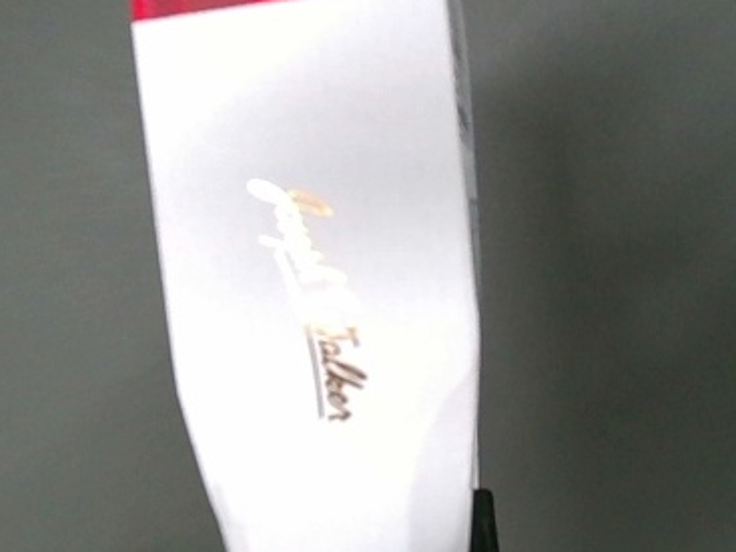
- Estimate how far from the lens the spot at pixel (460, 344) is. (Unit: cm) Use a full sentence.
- Measured from the camera, the spot at pixel (460, 344) is 8.9 centimetres away.
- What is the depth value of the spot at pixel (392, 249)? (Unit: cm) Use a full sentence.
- From the viewpoint of this photo, the spot at pixel (392, 249) is 8.9 centimetres away.
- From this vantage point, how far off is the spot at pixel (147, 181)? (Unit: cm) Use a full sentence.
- Along the camera's viewing axis, the spot at pixel (147, 181) is 27.8 centimetres out.
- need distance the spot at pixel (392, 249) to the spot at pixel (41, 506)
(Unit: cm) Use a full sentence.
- The distance of the spot at pixel (392, 249) from the spot at pixel (41, 506) is about 26.3 centimetres.
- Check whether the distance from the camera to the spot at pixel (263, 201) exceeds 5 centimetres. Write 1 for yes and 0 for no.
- 1
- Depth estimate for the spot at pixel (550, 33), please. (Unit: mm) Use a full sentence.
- The spot at pixel (550, 33) is at a depth of 249 millimetres.
